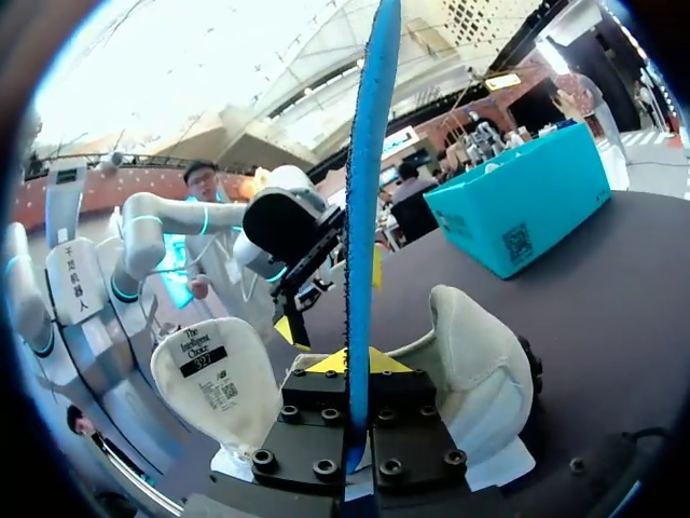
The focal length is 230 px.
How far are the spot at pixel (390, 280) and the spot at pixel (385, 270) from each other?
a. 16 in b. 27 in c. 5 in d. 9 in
c
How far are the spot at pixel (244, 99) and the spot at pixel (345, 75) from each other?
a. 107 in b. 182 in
a
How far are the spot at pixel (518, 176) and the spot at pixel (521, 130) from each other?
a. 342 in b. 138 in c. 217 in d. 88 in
c
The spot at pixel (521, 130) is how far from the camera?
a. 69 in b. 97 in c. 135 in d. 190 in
c
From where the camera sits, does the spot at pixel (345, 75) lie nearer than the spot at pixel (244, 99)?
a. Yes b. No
b
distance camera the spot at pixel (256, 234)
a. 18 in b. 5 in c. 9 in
c
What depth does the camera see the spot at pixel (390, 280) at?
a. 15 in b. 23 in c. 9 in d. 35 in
b
